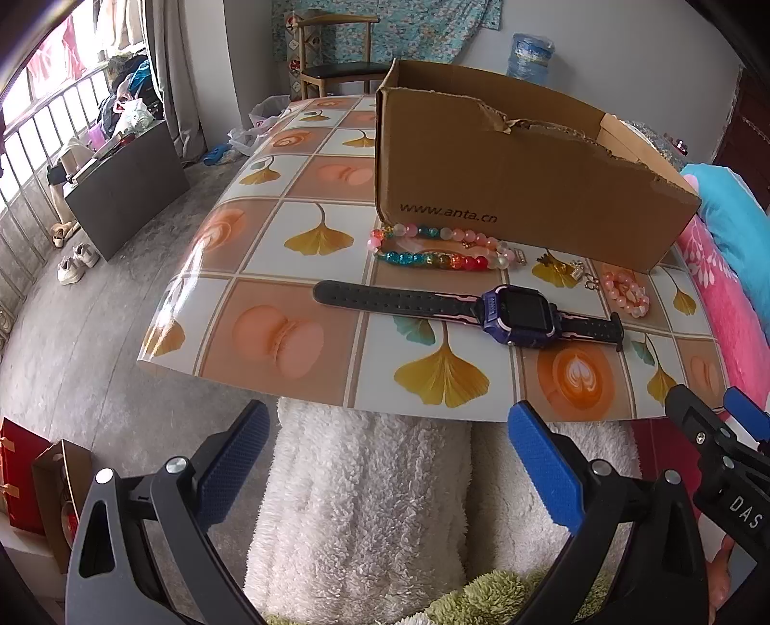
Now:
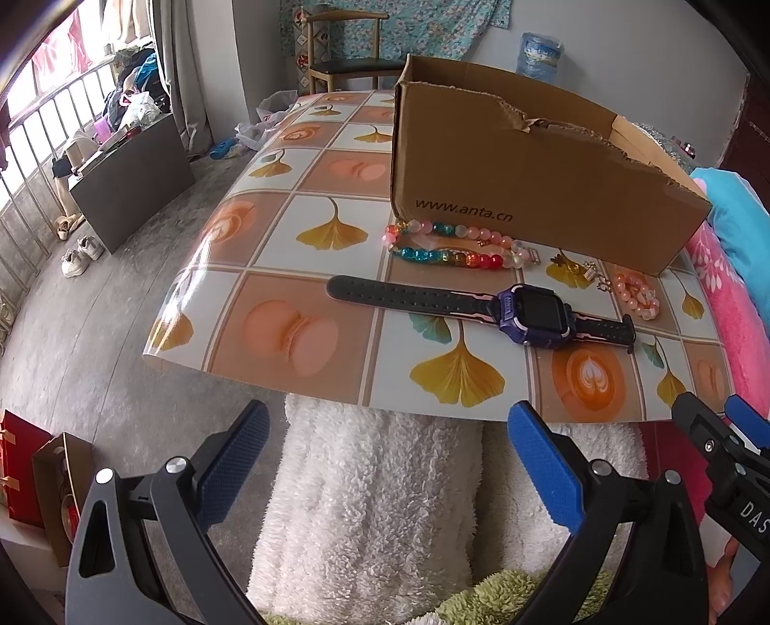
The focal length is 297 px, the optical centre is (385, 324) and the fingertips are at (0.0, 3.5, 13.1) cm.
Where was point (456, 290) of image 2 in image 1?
[440, 292]
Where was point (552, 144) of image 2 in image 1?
[534, 145]
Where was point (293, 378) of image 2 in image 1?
[281, 381]
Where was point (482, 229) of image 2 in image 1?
[467, 231]
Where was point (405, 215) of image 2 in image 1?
[390, 219]
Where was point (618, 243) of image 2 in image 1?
[606, 241]
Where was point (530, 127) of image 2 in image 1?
[511, 128]
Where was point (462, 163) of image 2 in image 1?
[444, 166]
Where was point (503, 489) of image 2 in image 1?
[492, 489]
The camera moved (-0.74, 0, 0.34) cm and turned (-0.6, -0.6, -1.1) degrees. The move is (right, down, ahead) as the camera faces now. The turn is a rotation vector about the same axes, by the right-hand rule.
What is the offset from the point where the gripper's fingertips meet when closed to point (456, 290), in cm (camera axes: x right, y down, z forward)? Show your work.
In image 1: (440, 292)
Lens distortion: small
Corrected for the turn = (440, 292) rotated by (0.6, 0.6, 1.1) degrees = (444, 290)
Shift in x = 444 − 456 = -12 px
Pixels from centre = 444 − 385 = 59 px
Depth = (focal length × move right − pixels from centre × move ahead) ÷ shift = (297 × (-0.74) − 59 × 0.34) ÷ (-12) = (-219.78 − 20.06) ÷ (-12) = -239.84 ÷ (-12) = 20.0 cm
Right of the camera ≈ 4.9 cm
Down from the camera ≈ -2.4 cm
Offset = (right, down, depth) − fingertips = (4.9, -2.4, 20.0) − (0.0, 3.5, 13.1) = (4.9, -5.9, 6.9) cm
Between the fingers? no
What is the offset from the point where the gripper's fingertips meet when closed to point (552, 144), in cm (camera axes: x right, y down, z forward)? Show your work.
In image 1: (534, 145)
Lens distortion: too large to triangulate
Depth by eye ≈ 14.3 cm
Right of the camera ≈ 10.8 cm
Down from the camera ≈ -11.6 cm
Offset = (right, down, depth) − fingertips = (10.8, -11.6, 14.3) − (0.0, 3.5, 13.1) = (10.8, -15.1, 1.2) cm
Between the fingers? no
